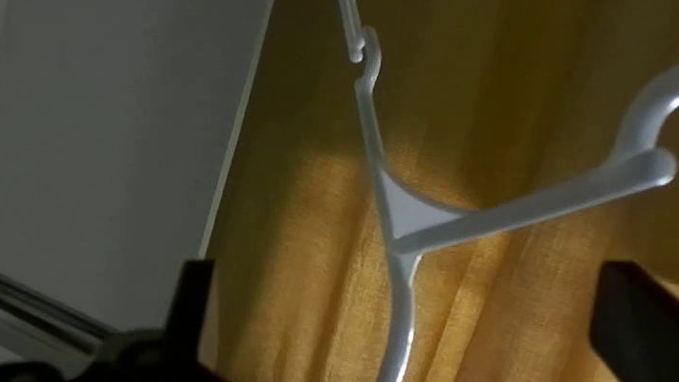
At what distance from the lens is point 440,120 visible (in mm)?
1109

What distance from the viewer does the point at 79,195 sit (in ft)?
5.097

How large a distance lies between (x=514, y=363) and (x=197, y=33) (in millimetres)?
877

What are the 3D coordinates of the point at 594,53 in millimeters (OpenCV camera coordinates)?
(354, -193, 1030)

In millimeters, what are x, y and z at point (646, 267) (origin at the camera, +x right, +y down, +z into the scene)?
(413, 104, 996)

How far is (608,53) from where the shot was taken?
101.7 centimetres

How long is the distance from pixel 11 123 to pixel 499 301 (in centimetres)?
120.4

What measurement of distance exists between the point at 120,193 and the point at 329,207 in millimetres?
569

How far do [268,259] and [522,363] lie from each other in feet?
1.497

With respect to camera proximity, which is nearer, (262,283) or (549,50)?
(549,50)

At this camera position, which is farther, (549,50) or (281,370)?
(281,370)

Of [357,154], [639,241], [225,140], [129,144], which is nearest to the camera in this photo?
[639,241]

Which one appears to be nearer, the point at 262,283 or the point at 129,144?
the point at 262,283

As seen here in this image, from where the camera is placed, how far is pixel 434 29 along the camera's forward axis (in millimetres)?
1106

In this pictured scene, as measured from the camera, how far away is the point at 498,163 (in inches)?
43.42

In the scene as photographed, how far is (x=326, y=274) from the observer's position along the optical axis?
3.945 feet

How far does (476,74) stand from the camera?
109.4 centimetres

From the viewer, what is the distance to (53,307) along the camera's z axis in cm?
27.6

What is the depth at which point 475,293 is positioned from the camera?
3.527 feet

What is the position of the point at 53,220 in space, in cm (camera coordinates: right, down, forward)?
(-67.2, 6.9, 158.8)

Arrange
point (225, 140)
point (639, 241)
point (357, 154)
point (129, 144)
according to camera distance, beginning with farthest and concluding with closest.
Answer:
point (129, 144) > point (225, 140) > point (357, 154) > point (639, 241)

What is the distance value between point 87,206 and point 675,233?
116.5 centimetres

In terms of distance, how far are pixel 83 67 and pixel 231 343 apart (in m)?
0.712
